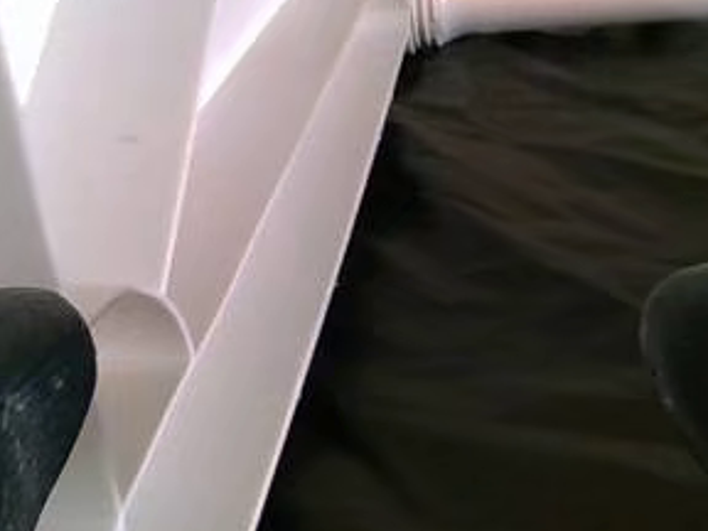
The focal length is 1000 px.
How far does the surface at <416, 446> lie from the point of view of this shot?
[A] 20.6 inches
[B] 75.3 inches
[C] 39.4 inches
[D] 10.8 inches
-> D
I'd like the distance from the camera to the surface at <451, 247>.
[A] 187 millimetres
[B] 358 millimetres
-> B
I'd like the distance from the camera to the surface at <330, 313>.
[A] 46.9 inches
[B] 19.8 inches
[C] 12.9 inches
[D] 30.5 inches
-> C
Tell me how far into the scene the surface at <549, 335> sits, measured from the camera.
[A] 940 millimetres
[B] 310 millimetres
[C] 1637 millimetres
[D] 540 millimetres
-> B
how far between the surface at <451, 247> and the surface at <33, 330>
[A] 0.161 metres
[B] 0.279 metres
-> B
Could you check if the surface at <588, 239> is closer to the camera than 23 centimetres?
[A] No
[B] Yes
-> A
